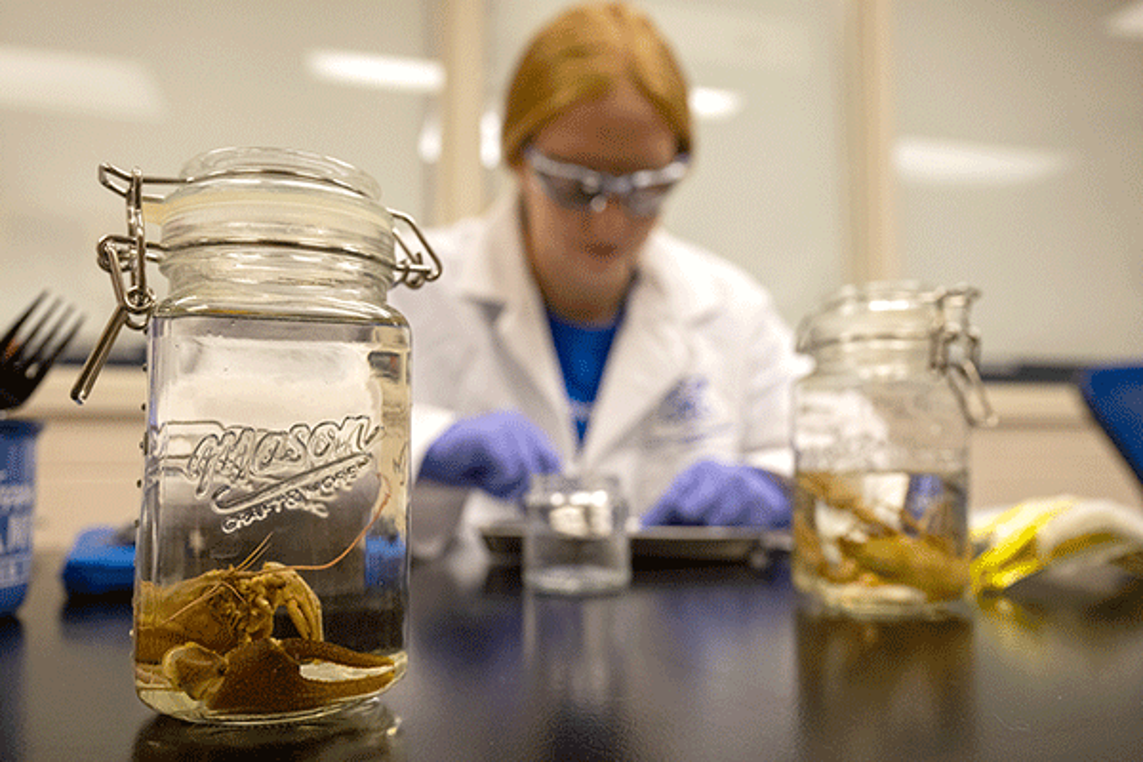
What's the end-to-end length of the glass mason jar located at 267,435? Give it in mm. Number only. 170
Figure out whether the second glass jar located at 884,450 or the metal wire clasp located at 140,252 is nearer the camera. metal wire clasp
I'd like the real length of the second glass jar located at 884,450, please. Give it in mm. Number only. 159
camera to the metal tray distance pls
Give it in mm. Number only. 629
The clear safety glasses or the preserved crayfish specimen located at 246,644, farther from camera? clear safety glasses
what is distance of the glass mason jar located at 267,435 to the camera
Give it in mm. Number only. 285
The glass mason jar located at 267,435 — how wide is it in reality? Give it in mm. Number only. 100
